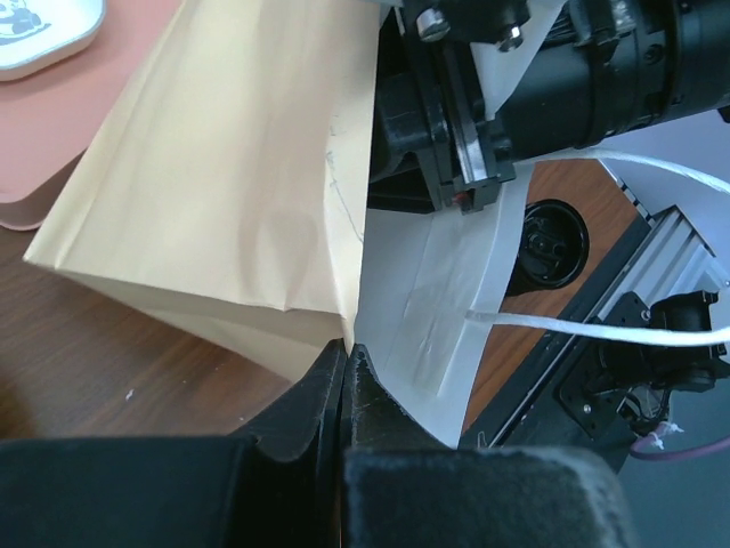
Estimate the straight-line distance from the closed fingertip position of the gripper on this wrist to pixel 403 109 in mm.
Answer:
78

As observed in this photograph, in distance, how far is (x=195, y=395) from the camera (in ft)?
1.191

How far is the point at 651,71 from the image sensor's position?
0.455 ft

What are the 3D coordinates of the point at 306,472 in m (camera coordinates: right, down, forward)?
(-0.008, 0.023, 0.053)

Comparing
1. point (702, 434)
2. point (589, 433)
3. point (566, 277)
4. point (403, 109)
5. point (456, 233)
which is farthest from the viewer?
point (702, 434)

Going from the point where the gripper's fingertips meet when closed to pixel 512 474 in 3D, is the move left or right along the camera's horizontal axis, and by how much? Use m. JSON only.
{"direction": "right", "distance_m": 0.018}

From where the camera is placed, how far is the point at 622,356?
489 mm

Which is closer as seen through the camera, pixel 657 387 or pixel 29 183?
pixel 29 183

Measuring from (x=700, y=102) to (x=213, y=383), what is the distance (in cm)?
36.1

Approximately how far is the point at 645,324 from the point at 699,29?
0.518 m

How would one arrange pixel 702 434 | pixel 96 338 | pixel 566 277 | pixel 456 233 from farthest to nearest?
pixel 702 434 → pixel 566 277 → pixel 96 338 → pixel 456 233

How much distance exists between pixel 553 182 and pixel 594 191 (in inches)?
2.94

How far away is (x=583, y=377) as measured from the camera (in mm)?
501

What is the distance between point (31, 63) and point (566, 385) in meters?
0.589

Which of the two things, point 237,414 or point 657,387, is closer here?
point 237,414

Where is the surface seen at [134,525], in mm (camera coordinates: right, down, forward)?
(-16, 17, 30)

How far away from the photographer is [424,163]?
14.0 centimetres

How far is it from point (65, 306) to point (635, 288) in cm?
64.3

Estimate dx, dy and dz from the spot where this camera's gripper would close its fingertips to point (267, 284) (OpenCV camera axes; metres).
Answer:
(-0.031, -0.022, 0.017)

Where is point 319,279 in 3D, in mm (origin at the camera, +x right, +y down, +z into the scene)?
(-17, 0, 147)

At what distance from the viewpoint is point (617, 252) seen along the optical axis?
0.607 metres

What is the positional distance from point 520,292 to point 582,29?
0.364 meters

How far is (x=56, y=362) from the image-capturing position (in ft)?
1.100

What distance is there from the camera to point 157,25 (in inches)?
17.15

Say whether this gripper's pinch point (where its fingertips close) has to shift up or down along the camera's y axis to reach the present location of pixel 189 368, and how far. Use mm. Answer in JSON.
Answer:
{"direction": "down", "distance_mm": 51}

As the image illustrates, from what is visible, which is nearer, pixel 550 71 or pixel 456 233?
pixel 550 71

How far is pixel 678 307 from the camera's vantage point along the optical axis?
0.431m
